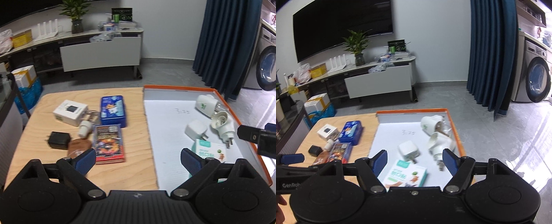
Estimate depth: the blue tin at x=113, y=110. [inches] 12.7 inches
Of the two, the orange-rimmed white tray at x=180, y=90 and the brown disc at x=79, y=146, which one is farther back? The orange-rimmed white tray
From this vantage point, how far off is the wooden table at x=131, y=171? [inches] 9.8 inches
